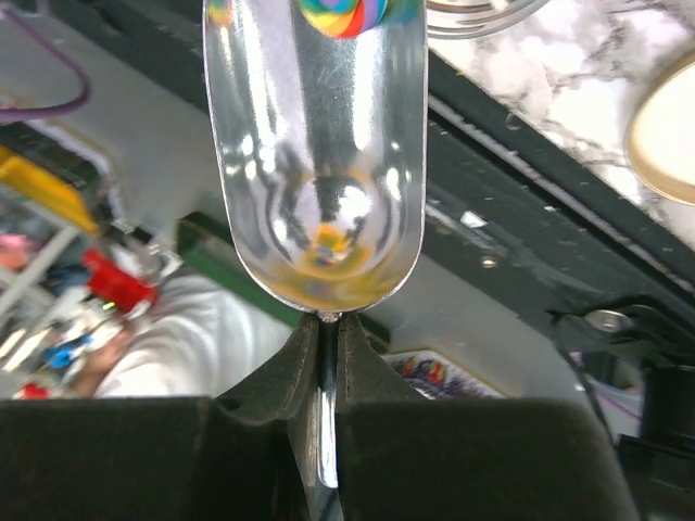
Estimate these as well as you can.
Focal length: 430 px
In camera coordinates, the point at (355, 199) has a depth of 5.1 inches.
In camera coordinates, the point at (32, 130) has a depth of 18.6 inches.
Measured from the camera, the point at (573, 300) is 12.9 inches away.
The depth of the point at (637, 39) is 6.5 inches.
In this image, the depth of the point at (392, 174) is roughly 5.1 inches.
